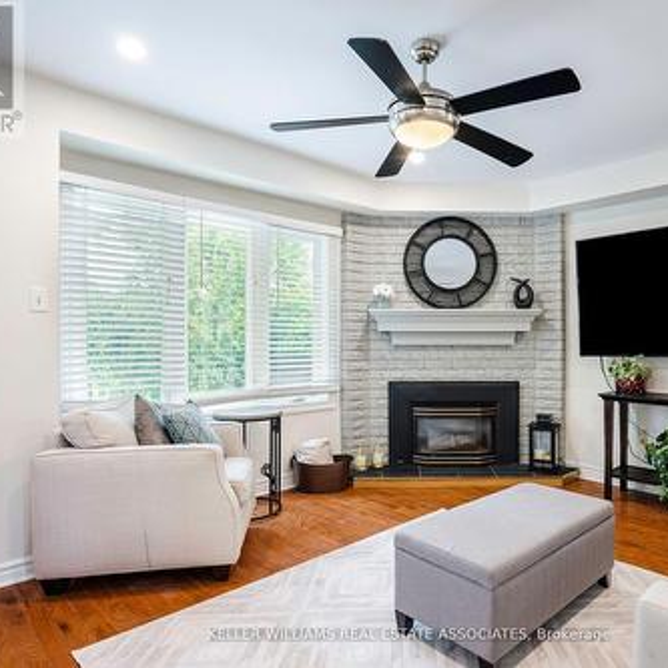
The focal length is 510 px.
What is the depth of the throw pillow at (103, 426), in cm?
248.4
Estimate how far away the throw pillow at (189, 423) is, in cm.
280.3
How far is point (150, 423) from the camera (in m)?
2.680
